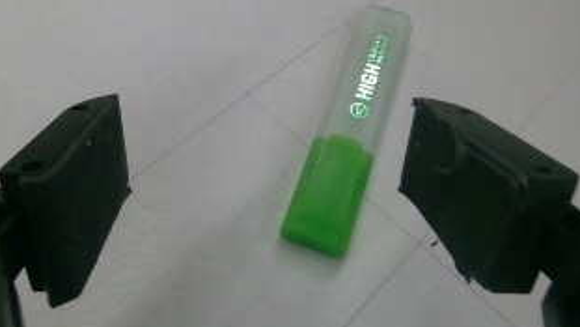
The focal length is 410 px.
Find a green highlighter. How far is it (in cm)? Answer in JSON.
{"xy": [349, 137], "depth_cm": 15.7}
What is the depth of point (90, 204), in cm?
9.0
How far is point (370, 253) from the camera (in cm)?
14.5
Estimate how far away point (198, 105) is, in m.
0.178
